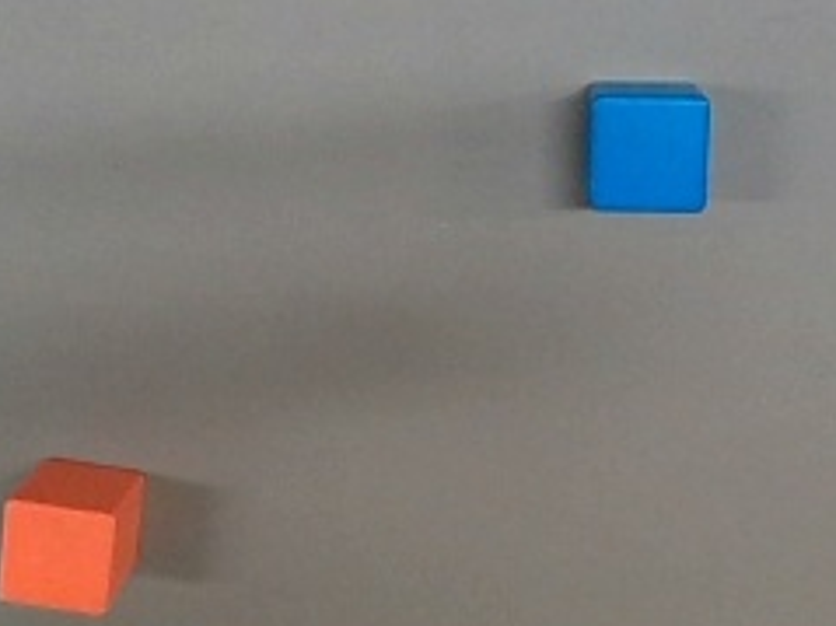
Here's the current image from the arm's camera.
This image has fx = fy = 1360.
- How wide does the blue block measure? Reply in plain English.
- To grasp the blue block, the gripper must open about 5.0 centimeters.
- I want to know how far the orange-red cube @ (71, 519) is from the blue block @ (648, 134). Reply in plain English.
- As the crow flies, the orange-red cube @ (71, 519) to the blue block @ (648, 134) is 30.8 centimeters.
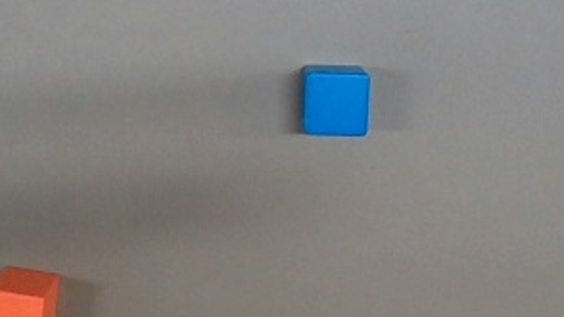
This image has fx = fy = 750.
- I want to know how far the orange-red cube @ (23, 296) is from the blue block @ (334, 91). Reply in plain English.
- As the crow flies, the orange-red cube @ (23, 296) to the blue block @ (334, 91) is 30.4 centimeters.
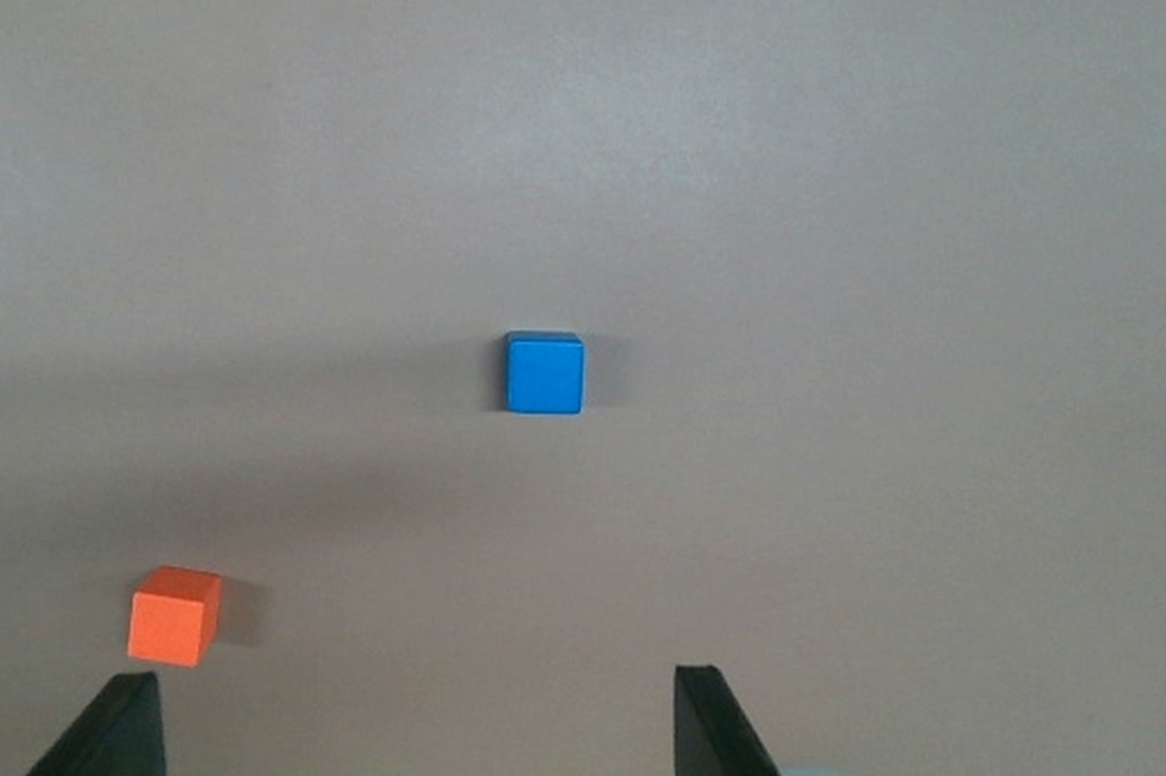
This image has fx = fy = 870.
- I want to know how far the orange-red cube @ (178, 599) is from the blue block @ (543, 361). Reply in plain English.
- As the crow flies, the orange-red cube @ (178, 599) to the blue block @ (543, 361) is 30.5 centimeters.
